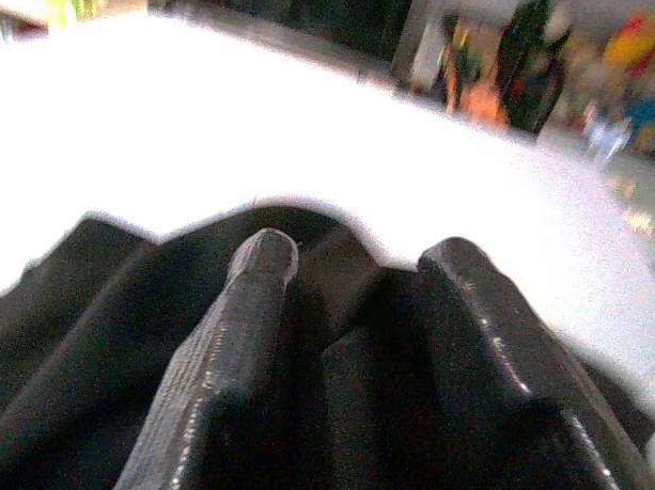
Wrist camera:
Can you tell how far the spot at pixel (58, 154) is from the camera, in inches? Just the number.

13.5

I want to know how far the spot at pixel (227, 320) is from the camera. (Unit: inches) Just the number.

2.5

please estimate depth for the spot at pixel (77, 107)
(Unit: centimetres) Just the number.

41.1

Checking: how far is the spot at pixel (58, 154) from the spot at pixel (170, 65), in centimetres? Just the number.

26.2

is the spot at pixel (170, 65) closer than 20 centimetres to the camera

No.

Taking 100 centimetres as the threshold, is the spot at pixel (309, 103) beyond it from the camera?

No.

